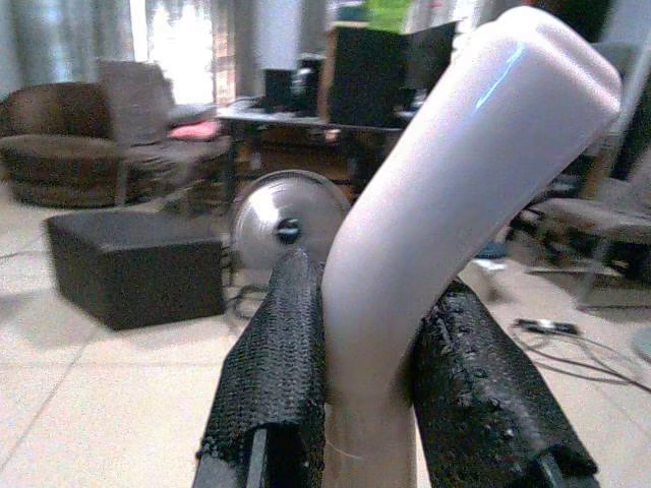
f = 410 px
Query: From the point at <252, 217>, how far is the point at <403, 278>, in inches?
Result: 49.3
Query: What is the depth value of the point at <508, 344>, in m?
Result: 0.067
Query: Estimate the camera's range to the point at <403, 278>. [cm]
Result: 6.7
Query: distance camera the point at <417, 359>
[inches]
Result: 2.9
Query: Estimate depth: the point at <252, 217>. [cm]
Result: 129.3
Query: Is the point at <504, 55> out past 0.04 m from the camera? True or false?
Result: true
